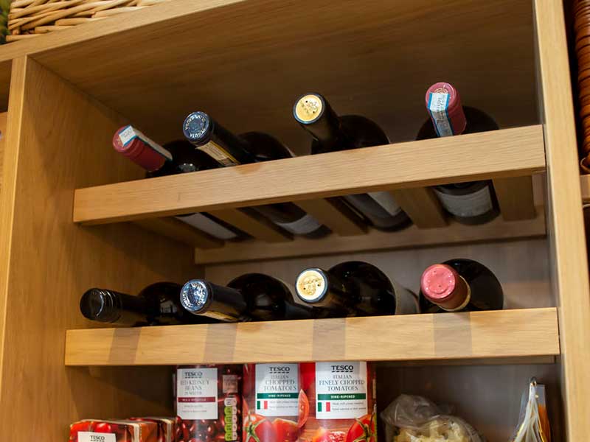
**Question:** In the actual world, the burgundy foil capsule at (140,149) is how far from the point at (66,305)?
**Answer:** Looks like 17.5 cm.

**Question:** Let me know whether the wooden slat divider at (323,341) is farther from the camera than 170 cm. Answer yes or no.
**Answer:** no

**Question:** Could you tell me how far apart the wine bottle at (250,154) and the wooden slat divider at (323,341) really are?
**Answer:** About 20.3 cm apart.

